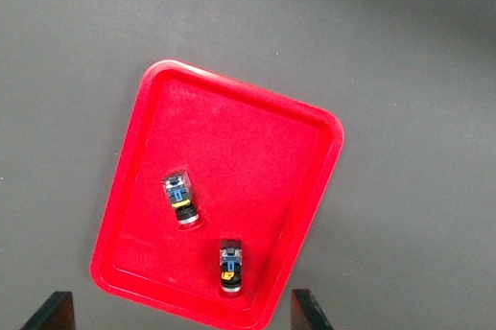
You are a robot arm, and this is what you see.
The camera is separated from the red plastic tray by 0.500 m.
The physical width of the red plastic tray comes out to 0.265 m.
